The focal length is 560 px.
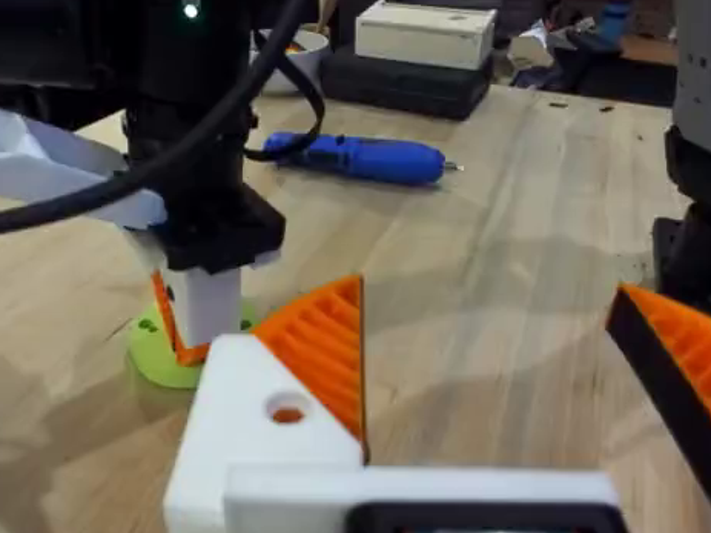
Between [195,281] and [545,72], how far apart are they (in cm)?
144.8

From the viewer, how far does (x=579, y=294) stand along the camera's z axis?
1.538 feet

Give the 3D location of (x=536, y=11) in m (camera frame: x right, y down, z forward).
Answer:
(0.583, -0.819, 1.799)

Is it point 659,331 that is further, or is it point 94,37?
point 94,37

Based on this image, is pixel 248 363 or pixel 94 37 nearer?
pixel 248 363

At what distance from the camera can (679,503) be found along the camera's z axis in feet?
1.030

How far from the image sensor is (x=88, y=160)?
0.247m

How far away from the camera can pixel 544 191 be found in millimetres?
620

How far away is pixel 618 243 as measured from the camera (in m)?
0.536

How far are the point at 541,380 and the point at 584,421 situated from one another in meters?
0.040

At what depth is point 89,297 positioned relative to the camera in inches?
17.71

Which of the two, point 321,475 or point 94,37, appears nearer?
point 321,475

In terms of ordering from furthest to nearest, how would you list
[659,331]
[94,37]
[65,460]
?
[65,460] → [94,37] → [659,331]

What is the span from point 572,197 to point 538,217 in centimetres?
6.8

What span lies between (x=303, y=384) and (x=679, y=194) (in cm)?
61.1

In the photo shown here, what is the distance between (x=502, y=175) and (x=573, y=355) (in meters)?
0.296

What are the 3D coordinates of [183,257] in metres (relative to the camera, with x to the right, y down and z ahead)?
(-0.081, -0.004, 0.264)

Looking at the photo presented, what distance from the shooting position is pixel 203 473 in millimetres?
113

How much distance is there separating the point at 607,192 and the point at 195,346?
0.495 metres

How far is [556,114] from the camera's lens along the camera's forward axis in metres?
0.824

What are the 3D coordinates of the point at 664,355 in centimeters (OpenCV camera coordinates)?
(9.3, 2.7, 16.9)

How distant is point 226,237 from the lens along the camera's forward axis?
0.272 m

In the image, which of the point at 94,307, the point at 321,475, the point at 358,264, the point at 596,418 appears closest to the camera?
the point at 321,475
